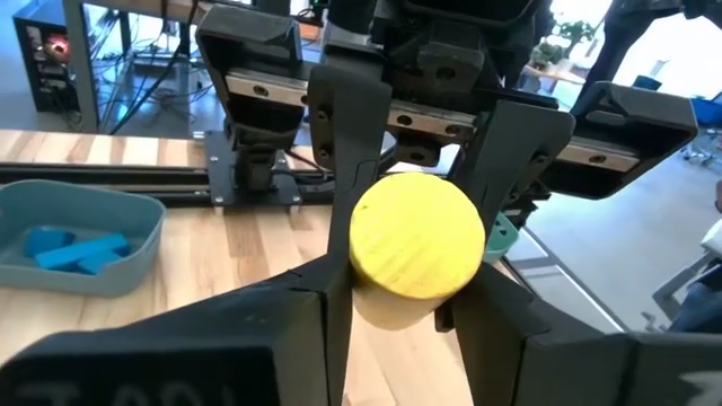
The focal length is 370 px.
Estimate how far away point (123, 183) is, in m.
0.491
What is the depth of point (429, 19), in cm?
13.0
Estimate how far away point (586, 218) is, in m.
2.696
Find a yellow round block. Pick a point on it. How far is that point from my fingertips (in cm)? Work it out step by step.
Where the fingertips would meet: at (398, 270), depth: about 11.0 cm
Yellow round block: at (417, 227), depth: about 7.6 cm
Forward = object depth - fingertip depth = 7.6 - 11.0 = -3.4 cm
Right of the fingertips: about 0.1 cm
Down from the fingertips: about -1.5 cm
Distance = sqrt(forward^2 + right^2 + down^2) = sqrt((-3.4)^2 + 0.1^2 + (-1.5)^2) = 3.7 cm
